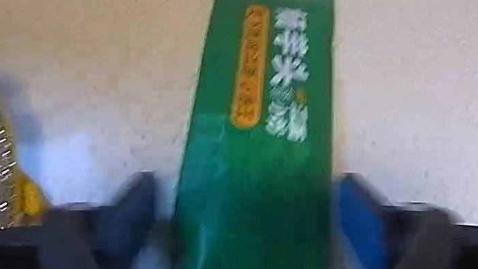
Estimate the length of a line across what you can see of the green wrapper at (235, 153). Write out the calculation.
Physical span ≈ 5.3 cm
Edge pixels: (184, 153), (330, 155)
Span in the image = √((330 - 184)² + (155 - 153)²) = 146 px
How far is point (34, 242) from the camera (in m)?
0.084
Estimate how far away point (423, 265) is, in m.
0.075
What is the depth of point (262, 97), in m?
0.203
